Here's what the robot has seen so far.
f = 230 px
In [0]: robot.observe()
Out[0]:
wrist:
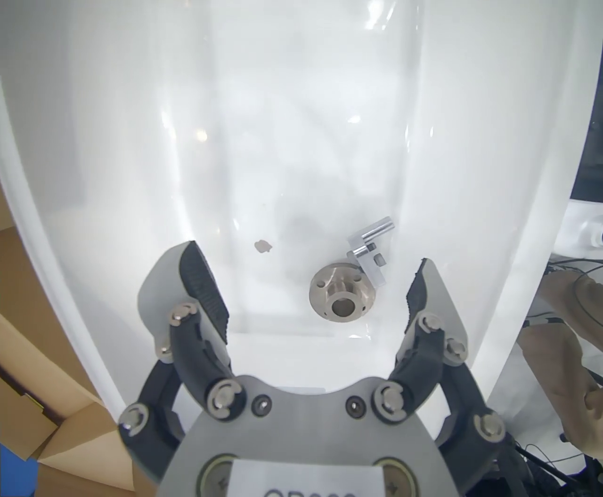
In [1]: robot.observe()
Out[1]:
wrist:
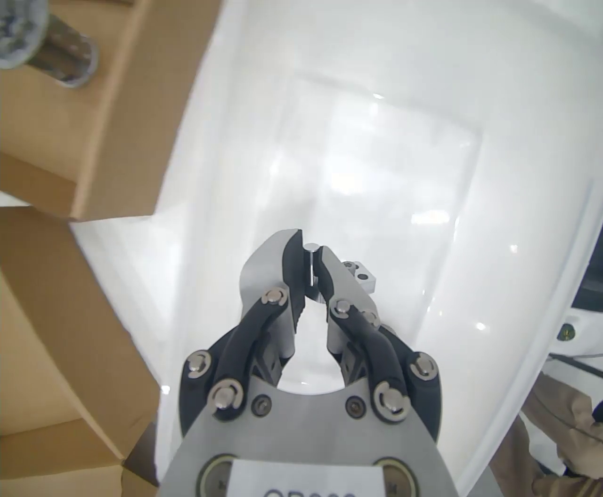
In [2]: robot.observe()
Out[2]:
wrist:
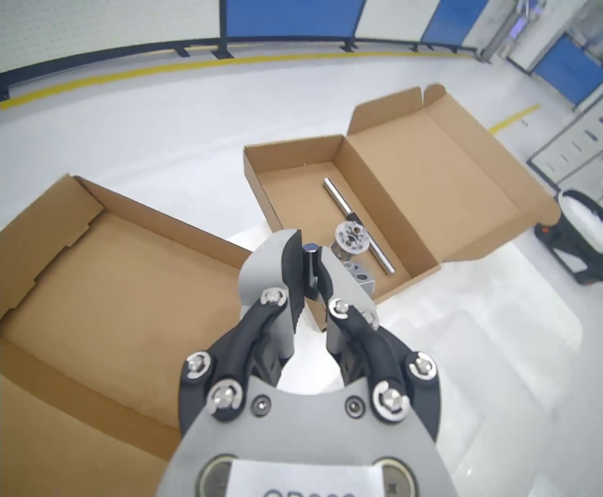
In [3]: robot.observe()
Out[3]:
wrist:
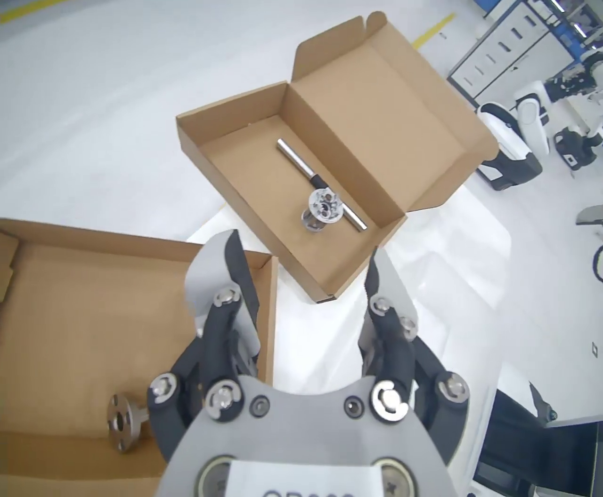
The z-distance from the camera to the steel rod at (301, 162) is 16 in.
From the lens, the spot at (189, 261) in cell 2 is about 13 in away.
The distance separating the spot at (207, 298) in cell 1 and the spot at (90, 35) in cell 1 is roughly 9 in.
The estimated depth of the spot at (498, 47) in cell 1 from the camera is 6 in.
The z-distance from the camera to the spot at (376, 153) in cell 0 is 6 in.
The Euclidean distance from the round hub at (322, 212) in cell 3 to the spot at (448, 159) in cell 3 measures 11 in.
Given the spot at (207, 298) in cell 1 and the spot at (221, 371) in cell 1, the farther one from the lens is the spot at (207, 298) in cell 1.
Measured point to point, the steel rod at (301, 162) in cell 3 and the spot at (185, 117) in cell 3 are 8 in apart.
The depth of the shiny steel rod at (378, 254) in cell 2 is 16 in.
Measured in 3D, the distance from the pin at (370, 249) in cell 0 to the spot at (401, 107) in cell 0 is 4 in.
